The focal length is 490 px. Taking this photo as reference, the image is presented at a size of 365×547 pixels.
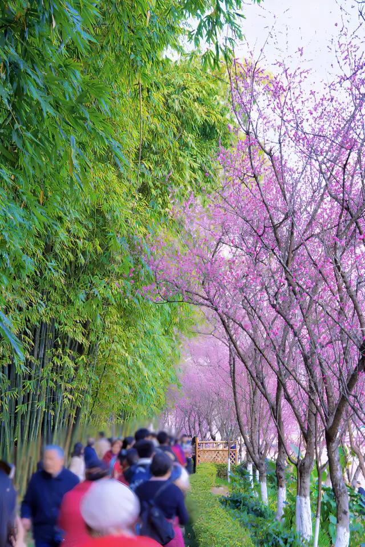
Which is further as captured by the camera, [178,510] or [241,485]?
[241,485]

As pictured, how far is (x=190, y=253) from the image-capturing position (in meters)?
7.09

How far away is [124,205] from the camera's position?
231 inches

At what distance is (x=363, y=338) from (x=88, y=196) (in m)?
2.82

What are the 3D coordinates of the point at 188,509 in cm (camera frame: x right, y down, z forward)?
(10, 382, 786)

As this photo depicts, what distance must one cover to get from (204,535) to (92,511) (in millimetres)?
4596

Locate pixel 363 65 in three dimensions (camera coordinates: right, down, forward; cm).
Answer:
(135, -155, 364)

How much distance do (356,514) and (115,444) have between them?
17.4 ft

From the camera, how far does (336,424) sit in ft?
13.5

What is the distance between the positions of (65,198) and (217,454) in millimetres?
13270

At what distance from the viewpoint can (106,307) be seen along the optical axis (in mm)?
6293

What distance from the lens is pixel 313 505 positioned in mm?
7668

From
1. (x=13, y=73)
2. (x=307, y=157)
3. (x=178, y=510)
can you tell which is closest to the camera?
(x=13, y=73)

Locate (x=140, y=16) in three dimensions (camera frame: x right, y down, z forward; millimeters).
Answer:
(-331, -2026, 3838)

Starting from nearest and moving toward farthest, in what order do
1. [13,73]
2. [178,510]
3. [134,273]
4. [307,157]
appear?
[13,73], [178,510], [307,157], [134,273]

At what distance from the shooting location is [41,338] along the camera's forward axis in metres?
5.95

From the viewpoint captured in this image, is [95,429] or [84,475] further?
[95,429]

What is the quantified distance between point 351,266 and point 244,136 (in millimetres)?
3258

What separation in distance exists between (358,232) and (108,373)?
4.07m

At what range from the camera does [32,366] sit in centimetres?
589

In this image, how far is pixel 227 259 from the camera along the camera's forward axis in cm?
697

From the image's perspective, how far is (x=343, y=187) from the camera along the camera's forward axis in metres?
3.55

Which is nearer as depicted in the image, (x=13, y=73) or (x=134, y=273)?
(x=13, y=73)
